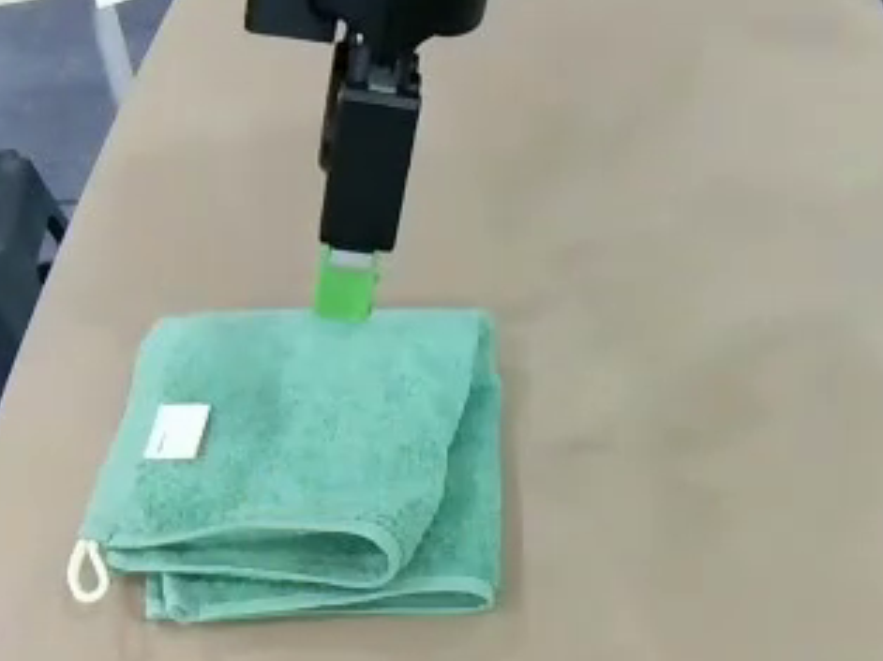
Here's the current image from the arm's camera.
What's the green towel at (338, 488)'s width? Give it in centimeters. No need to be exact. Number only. 20
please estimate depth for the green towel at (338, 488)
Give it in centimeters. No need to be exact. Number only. 48
